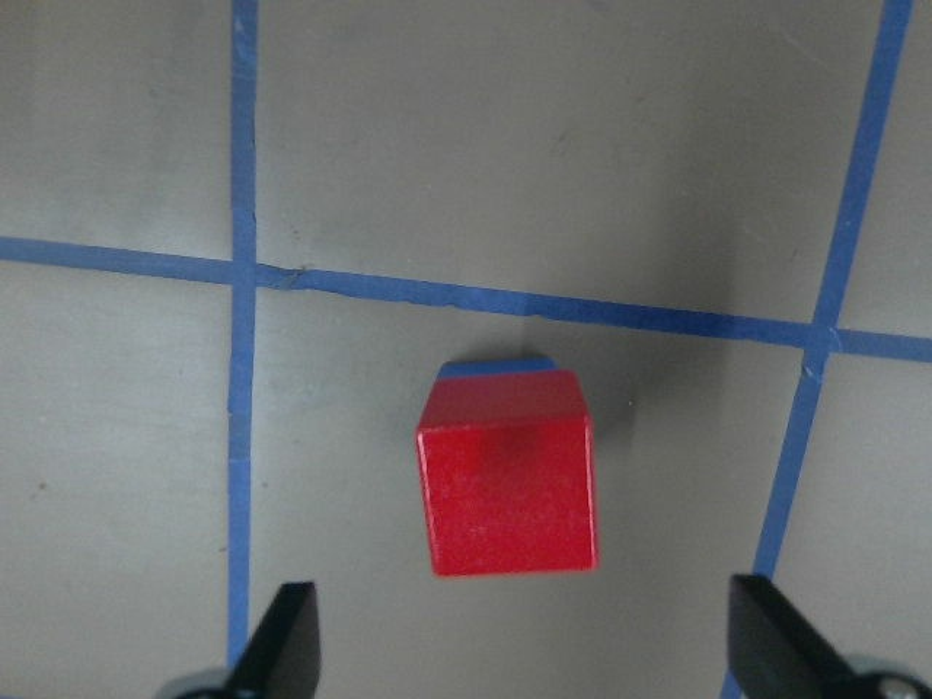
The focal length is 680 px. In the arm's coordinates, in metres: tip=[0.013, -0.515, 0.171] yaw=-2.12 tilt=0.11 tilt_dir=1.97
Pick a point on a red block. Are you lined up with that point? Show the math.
Red block: pixel (507, 491)
Going straight down, the gripper lands at: (518, 525)
Gap right in the image ≈ -0.003 m
Gap up in the image ≈ 0.011 m
Image right, in the arm's axes = (cos(yaw), sin(yaw)) = (cos(-2.12), sin(-2.12)) = (-0.522, -0.853)
Image up, in the arm's axes = (-sin(yaw), cos(yaw)) = (0.853, -0.522)
Move = gap right · image right + gap up · image up = -0.003 · (-0.522, -0.853) + 0.011 · (0.853, -0.522) = (0.011, -0.003) m
New position = tip + move = (0.013, -0.515) + (0.011, -0.003) = (0.024, -0.518) m
Distance to move = √(0.011² + (-0.003)²) = 0.011 m
Lined up (within 0.02 m)? 0.011 < 0.02, so yes
